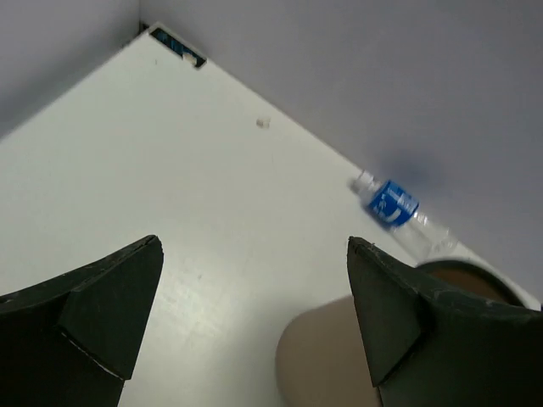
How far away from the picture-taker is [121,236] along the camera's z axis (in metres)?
0.45

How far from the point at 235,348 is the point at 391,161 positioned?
1.394 feet

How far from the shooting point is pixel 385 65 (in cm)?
49.3

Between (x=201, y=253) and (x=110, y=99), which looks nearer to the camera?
(x=201, y=253)

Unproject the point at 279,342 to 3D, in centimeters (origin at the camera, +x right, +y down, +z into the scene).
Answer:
(2.0, 19.1, 46.9)

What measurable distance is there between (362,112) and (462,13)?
0.20m

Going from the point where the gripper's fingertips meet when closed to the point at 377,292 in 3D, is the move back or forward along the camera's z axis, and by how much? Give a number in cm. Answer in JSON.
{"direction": "back", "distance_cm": 4.1}

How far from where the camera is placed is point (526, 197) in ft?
1.81

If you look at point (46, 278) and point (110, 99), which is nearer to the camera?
point (46, 278)

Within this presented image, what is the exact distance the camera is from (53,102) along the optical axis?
48.9 centimetres

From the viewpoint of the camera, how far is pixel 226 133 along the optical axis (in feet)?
1.90

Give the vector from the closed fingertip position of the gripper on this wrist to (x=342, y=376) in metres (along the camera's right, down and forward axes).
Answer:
(0.076, 0.139, 0.153)

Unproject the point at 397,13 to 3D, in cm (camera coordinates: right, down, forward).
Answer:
(17.5, -25.5, 43.5)

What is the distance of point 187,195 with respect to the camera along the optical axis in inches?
20.02

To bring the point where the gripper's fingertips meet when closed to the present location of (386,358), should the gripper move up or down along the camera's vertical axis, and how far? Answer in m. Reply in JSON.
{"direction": "down", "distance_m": 0.029}

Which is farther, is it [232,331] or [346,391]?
[232,331]

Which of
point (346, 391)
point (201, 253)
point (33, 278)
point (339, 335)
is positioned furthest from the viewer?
point (201, 253)

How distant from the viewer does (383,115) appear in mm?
555

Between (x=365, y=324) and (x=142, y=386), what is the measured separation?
1.214 feet

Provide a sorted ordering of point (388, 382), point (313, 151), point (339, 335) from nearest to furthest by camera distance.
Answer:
point (388, 382) < point (339, 335) < point (313, 151)

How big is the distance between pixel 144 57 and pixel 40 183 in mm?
284

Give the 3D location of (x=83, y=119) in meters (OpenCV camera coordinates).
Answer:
(-0.272, -0.131, 0.495)

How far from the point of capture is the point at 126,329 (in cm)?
11.3

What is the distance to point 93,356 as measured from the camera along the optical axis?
3.60 inches

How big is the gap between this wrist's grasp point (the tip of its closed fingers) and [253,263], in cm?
36.2

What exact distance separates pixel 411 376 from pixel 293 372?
0.36 m

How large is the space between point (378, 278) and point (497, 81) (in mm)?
474
